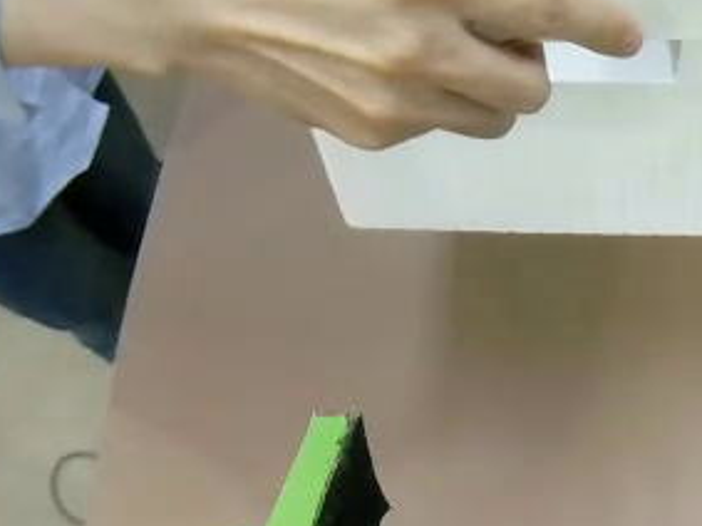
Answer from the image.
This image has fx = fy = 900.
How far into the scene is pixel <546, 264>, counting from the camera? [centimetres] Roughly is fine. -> About 62 centimetres.
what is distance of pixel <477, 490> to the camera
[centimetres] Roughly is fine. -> About 57 centimetres.
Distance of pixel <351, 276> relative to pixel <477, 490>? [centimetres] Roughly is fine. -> About 18 centimetres.
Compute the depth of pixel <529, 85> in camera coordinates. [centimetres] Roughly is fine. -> About 28 centimetres.
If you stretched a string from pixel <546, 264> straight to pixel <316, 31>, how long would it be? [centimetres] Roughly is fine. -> About 39 centimetres.
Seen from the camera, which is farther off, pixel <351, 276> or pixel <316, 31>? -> Pixel <351, 276>.
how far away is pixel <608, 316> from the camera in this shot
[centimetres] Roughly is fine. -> About 59 centimetres.
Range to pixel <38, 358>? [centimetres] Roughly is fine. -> About 189 centimetres.
